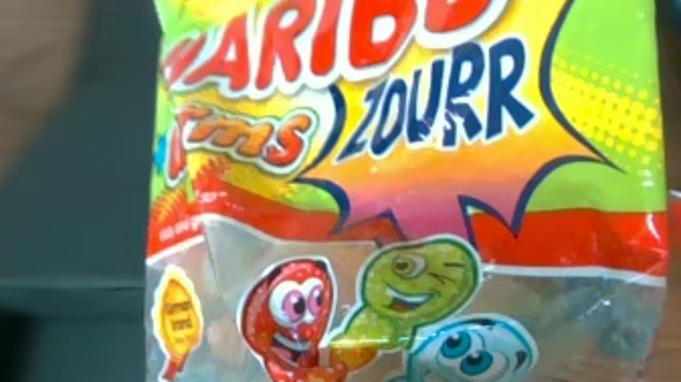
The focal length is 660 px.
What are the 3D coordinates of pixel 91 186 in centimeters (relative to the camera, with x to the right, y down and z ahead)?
(-13.9, -0.2, 35.8)

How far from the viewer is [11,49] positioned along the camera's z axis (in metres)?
0.490

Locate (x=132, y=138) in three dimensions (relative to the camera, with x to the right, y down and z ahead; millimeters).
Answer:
(-125, -31, 386)

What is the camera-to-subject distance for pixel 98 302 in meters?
0.321

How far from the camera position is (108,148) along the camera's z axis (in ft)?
1.263

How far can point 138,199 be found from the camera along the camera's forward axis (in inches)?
13.30

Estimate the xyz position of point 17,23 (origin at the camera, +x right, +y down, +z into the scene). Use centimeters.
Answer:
(-25.3, -13.1, 49.8)

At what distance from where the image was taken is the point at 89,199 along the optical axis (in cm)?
34.9

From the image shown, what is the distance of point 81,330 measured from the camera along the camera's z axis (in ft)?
1.252

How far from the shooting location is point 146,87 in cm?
42.9

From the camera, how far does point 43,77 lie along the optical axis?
469mm

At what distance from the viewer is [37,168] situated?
1.277ft
